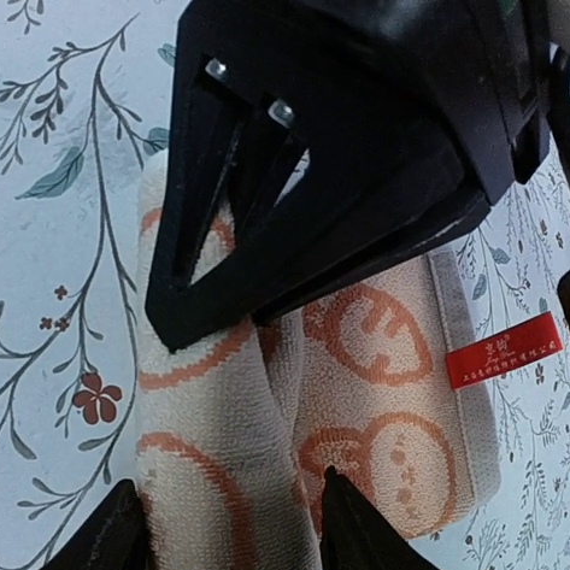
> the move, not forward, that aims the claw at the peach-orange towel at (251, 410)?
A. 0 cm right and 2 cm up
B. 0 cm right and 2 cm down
A
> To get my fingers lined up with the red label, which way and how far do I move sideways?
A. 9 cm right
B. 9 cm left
A
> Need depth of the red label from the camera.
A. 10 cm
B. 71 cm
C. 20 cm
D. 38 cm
A
